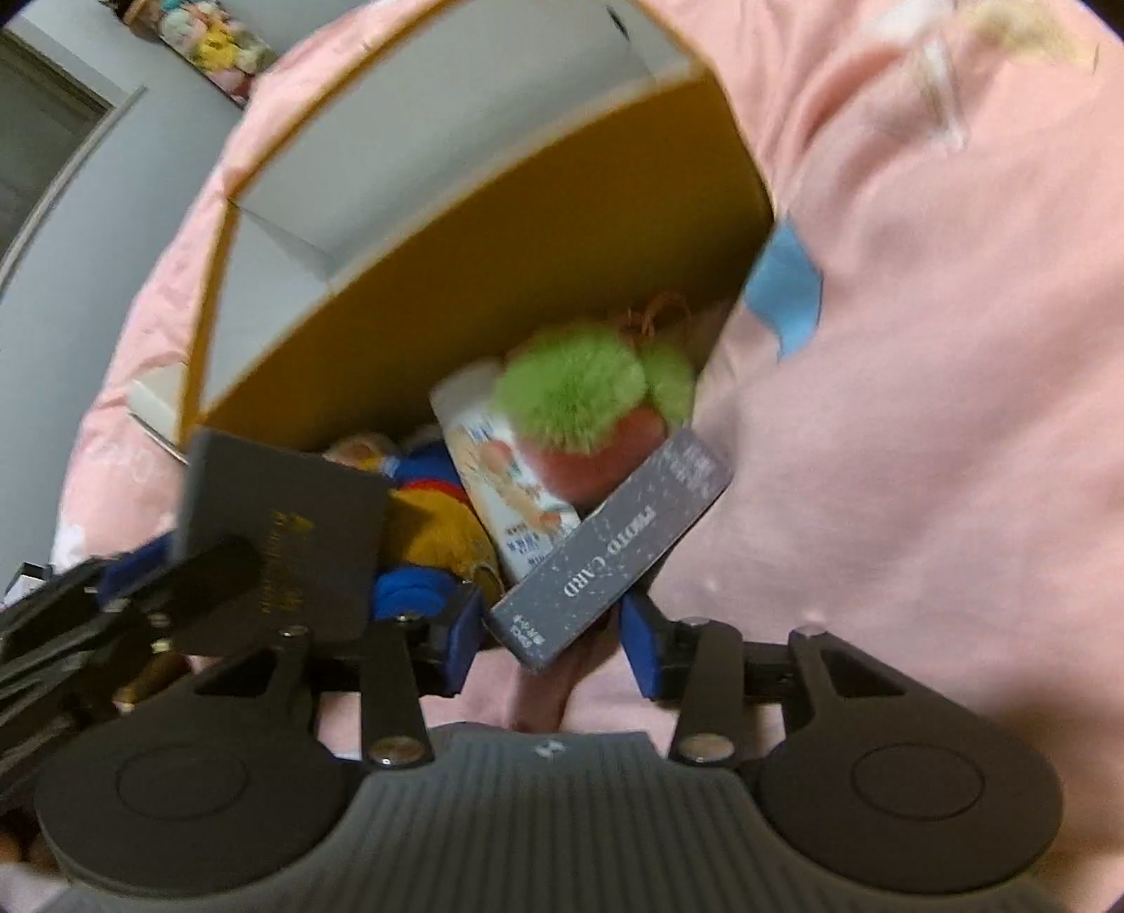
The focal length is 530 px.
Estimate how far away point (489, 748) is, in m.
0.056
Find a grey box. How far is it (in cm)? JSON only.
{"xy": [681, 480], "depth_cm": 14.3}
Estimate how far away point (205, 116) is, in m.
1.332
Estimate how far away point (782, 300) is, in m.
0.142
